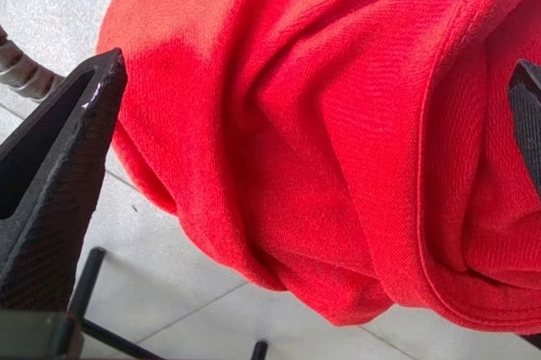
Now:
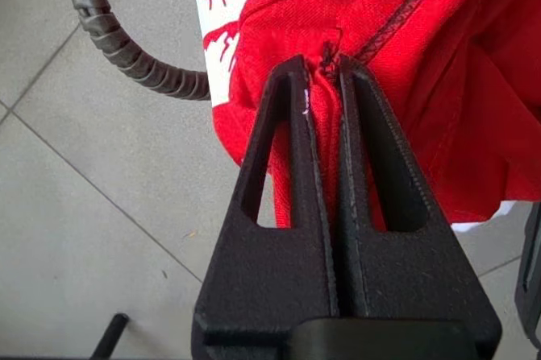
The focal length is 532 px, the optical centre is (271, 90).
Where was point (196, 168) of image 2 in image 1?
hidden
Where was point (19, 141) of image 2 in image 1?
out of view
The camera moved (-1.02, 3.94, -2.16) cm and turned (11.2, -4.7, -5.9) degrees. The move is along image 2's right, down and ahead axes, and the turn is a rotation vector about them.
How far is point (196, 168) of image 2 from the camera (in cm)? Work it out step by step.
Same point in image 1: hidden, so can't triangulate
Estimated depth ≈ 72.7 cm
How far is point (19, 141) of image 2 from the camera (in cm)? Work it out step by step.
Same point in image 1: out of view, so can't triangulate
Estimated depth ≈ 77.7 cm
